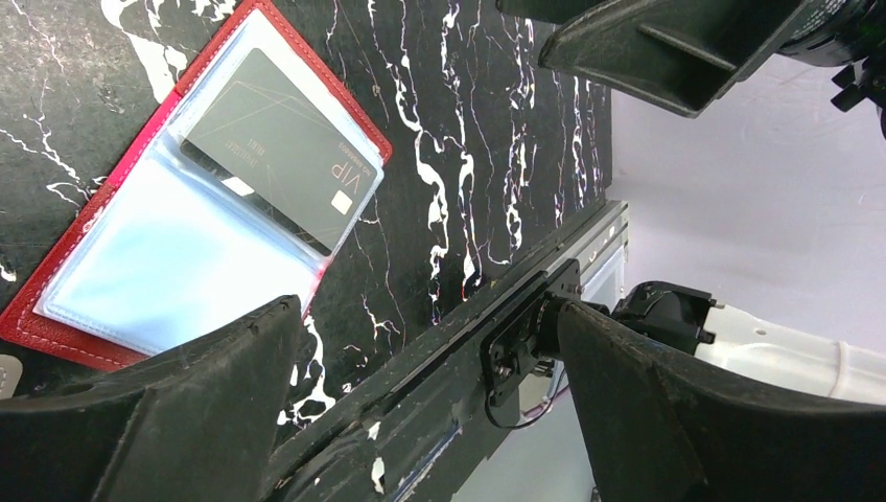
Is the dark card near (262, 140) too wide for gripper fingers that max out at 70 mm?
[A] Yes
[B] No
[B]

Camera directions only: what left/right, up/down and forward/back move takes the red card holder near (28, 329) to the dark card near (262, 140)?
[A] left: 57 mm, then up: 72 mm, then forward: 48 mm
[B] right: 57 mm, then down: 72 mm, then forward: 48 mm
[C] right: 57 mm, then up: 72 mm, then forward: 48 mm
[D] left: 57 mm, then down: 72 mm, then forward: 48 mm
[C]

